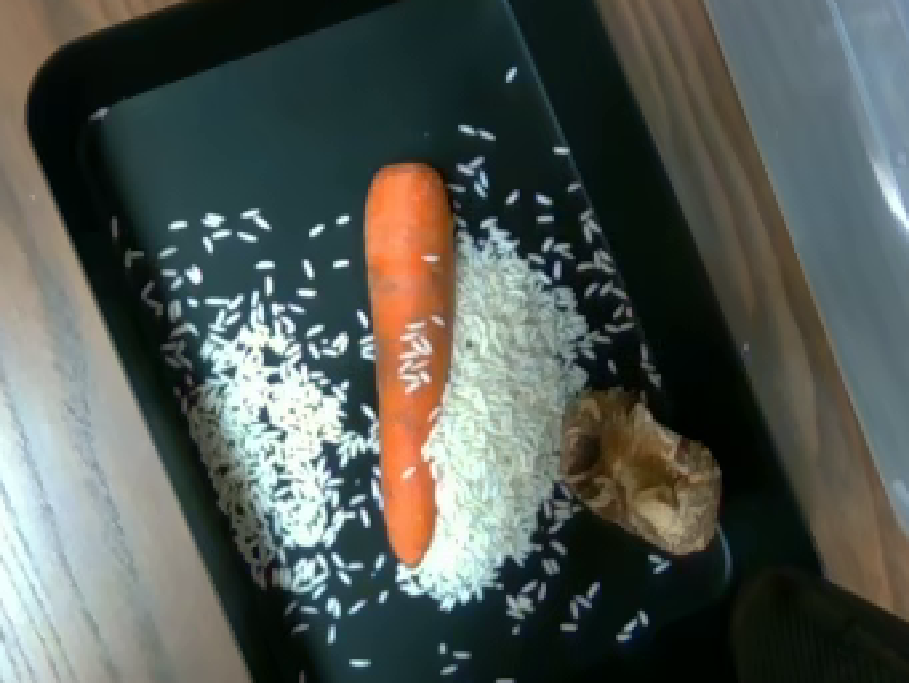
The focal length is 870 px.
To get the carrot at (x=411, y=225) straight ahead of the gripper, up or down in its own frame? down
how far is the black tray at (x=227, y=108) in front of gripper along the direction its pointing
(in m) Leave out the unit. 0.237
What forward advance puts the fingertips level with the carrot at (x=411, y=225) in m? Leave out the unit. 0.202
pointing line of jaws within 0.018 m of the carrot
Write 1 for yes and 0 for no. 0
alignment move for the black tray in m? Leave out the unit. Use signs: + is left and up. [0.037, 0.000]
